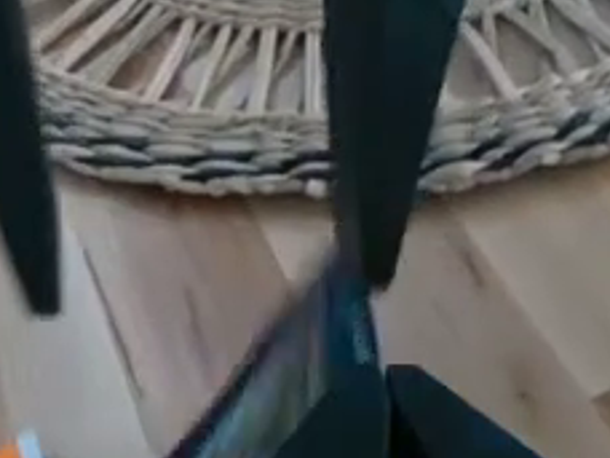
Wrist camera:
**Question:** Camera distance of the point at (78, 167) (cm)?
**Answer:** About 23.4 cm

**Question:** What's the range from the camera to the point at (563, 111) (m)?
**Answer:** About 0.217 m

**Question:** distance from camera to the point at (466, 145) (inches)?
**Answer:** About 8.5 in

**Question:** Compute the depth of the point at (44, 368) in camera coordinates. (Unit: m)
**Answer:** About 0.202 m

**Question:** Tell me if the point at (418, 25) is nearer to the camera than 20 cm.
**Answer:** Yes

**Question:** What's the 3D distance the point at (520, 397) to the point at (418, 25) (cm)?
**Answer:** About 9.4 cm

